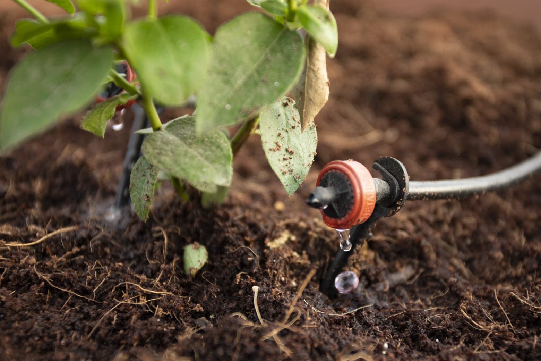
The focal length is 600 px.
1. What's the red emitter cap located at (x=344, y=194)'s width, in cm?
2.1 cm
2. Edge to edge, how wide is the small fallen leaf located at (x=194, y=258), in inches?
0.3 in
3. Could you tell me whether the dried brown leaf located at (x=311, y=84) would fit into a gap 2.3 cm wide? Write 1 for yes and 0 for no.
1
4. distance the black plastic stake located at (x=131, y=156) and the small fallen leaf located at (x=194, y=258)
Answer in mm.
56 mm
